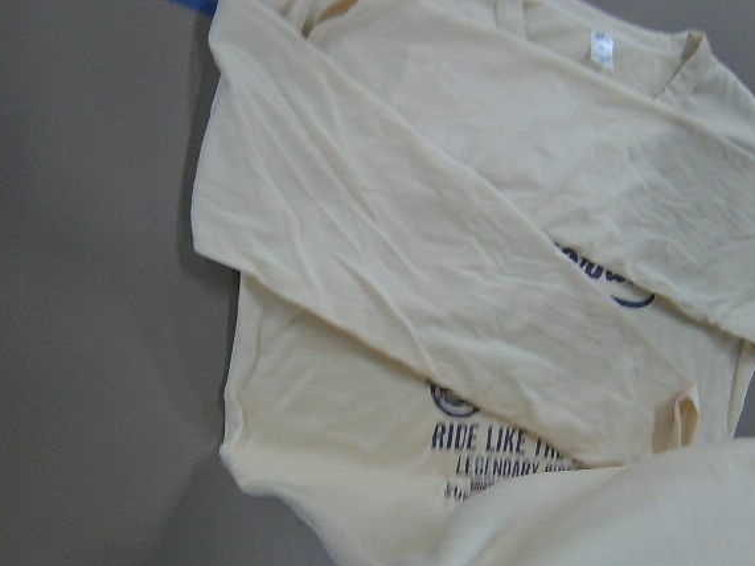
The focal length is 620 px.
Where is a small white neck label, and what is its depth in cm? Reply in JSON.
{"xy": [602, 41], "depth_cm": 44.3}
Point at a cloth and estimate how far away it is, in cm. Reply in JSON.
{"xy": [390, 202], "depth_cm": 37.8}
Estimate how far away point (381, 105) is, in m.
0.38
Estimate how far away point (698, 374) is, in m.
0.47
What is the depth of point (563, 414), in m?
0.43
